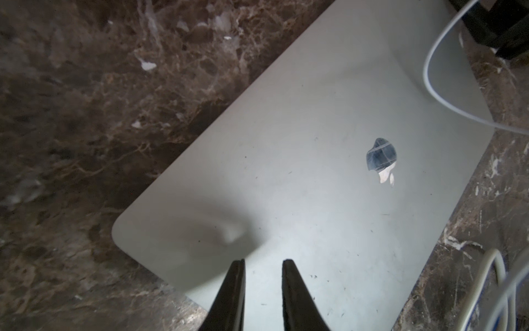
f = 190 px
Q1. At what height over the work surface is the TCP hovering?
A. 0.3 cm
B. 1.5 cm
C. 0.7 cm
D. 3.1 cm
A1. D

